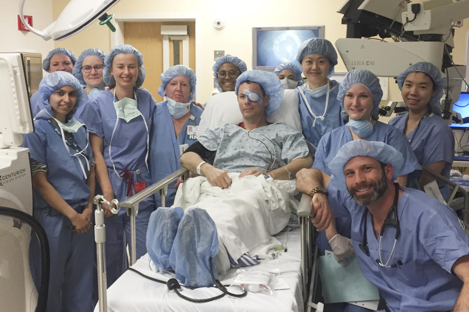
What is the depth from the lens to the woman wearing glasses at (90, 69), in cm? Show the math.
Edge pixels: (88, 48), (88, 95)
Actual size across the line of sight ≈ 31.8 cm
Size in pixels = 95 − 48 = 47 px
Focal length ≈ 470 px
Depth = focal length × actual size ÷ size in pixels = 470 × 31.8 ÷ 47 = 318.0 cm
